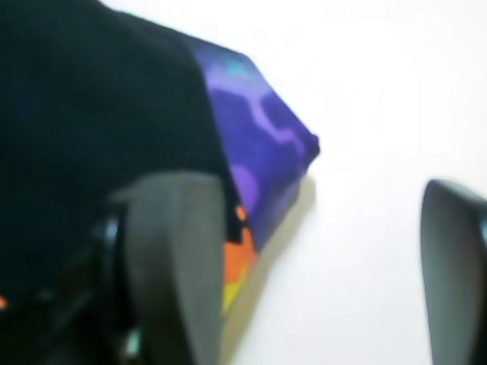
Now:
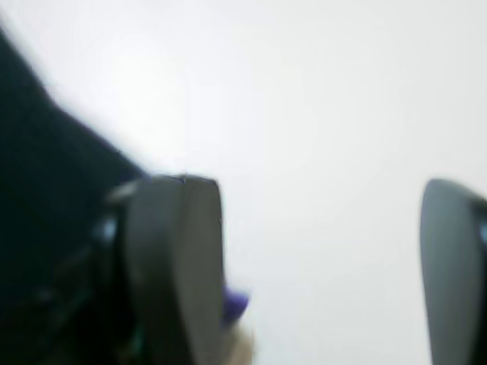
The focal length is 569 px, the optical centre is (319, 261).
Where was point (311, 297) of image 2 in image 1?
hidden
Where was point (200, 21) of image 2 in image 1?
[381, 4]
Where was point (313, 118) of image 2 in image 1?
[485, 120]
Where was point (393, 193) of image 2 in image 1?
out of view
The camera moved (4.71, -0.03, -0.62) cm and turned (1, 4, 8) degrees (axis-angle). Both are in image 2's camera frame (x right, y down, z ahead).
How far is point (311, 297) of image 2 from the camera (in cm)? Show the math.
Match in image 1: hidden, so can't triangulate
Depth by eye ≈ 22.8 cm
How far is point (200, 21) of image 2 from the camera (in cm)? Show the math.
Match in image 1: (381, 4)
Lens distortion: small
Corrected for the turn = (381, 4) rotated by (-1, -4, -8) degrees = (306, 13)
Shift in x = 306 − 200 = 106 px
Pixels from centre = 306 − 319 = -13 px
Depth = (focal length × move right − pixels from centre × move ahead) ÷ shift = (569 × 4.71 − (-13) × (-0.62)) ÷ 106 = (2679.99 − 8.06) ÷ 106 = 2671.93 ÷ 106 = 25.2 cm
